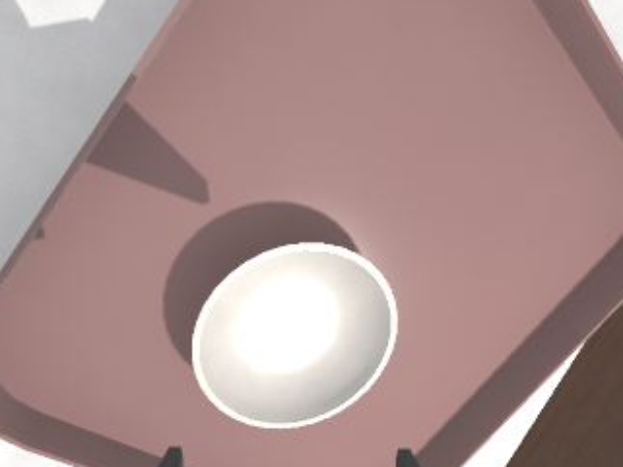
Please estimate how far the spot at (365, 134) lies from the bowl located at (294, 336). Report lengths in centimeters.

9.3 centimeters.

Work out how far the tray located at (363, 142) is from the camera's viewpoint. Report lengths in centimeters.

19.1 centimeters.

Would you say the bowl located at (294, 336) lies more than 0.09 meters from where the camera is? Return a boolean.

True

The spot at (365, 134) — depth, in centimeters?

19.0 centimeters.

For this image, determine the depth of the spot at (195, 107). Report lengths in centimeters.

16.8 centimeters.

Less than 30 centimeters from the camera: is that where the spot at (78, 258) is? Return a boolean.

True

